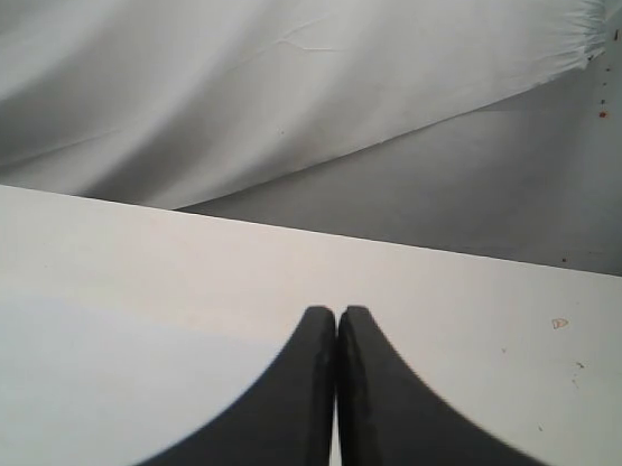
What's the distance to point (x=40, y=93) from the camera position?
approx. 115.4 cm
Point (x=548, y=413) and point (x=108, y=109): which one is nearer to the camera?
point (x=548, y=413)
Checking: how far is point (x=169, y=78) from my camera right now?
approx. 104.8 cm
